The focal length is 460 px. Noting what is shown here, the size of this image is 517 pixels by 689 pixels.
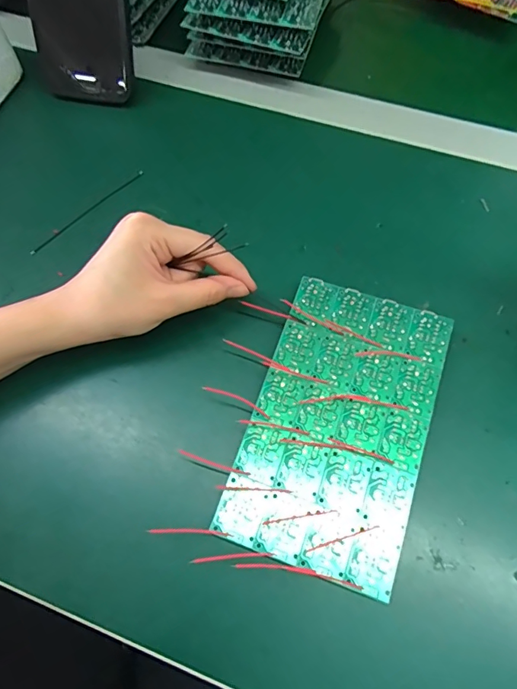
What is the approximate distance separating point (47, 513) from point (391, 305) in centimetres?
25.9

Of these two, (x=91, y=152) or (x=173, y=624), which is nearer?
(x=173, y=624)

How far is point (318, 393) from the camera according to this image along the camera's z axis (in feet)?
0.936

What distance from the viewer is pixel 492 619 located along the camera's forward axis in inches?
9.93

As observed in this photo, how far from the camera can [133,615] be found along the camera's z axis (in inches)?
10.13

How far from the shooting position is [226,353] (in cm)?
31.1

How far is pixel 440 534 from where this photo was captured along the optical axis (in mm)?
265

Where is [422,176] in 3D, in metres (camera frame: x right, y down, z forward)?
(0.129, -0.133, 0.368)

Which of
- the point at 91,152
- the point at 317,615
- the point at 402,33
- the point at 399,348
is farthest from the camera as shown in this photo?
the point at 402,33

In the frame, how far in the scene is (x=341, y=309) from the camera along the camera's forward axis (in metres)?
0.307

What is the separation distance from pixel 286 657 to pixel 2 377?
0.239 meters

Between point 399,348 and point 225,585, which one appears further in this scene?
point 399,348

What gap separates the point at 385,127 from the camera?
0.391 metres

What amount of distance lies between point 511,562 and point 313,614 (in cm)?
11.6

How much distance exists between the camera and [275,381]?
28.8cm

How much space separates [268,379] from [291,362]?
0.062ft

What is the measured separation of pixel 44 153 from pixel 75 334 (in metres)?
0.196

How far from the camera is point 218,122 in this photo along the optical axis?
1.265 ft

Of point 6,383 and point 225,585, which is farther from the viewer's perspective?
point 6,383

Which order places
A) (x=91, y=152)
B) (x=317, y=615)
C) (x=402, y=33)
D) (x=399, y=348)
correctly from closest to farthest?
(x=317, y=615)
(x=399, y=348)
(x=91, y=152)
(x=402, y=33)

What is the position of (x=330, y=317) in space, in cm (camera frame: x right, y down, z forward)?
(4.8, -1.7, 30.6)

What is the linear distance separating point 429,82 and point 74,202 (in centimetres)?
41.2

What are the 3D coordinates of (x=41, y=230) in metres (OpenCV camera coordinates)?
(-0.169, -0.089, 0.353)
